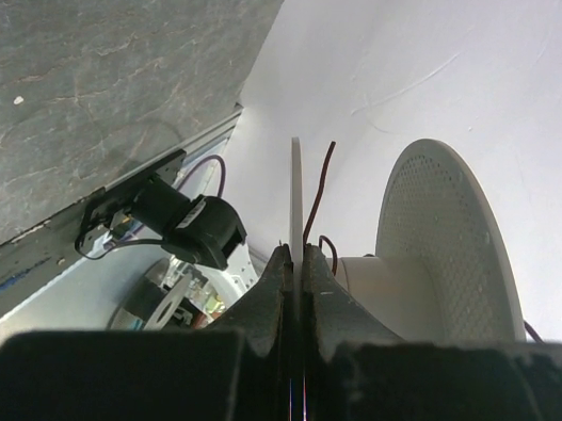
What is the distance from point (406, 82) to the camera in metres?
0.673

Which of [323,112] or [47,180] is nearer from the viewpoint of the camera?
[47,180]

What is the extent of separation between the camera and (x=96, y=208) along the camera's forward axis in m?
0.478

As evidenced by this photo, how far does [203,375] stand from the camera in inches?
1.26

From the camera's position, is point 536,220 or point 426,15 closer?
point 426,15

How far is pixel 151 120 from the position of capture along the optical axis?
491 millimetres

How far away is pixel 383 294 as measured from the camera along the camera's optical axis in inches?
7.15

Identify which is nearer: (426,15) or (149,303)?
(426,15)

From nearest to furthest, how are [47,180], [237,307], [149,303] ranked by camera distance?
[237,307], [47,180], [149,303]

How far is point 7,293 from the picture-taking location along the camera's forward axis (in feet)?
1.408

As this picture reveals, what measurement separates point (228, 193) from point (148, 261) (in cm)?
21.2

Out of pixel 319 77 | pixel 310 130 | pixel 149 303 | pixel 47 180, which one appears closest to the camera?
pixel 47 180

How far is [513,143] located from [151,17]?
1.923 feet

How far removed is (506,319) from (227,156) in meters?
0.764

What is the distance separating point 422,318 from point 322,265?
8.0 cm

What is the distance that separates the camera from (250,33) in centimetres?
59.6

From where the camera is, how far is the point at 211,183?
0.904 meters

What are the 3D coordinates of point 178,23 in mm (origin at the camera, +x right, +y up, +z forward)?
(-101, 184, 409)

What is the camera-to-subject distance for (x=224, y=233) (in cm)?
53.9

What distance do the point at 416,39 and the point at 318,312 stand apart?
0.657 m

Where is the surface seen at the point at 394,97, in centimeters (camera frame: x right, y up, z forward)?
(19.2, 19.1, 69.1)

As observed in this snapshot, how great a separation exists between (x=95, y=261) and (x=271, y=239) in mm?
407

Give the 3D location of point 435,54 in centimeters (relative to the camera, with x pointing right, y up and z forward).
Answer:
(24.5, 24.6, 63.8)
